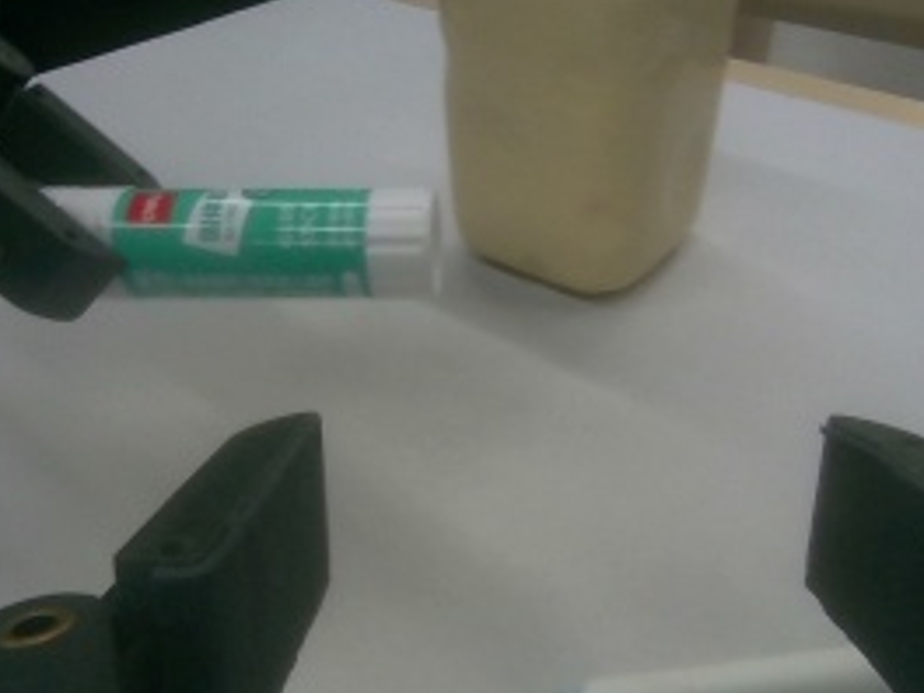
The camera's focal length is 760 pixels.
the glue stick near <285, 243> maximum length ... 7.1 centimeters
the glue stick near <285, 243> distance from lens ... 16.5 centimeters
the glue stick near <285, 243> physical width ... 2.3 centimeters
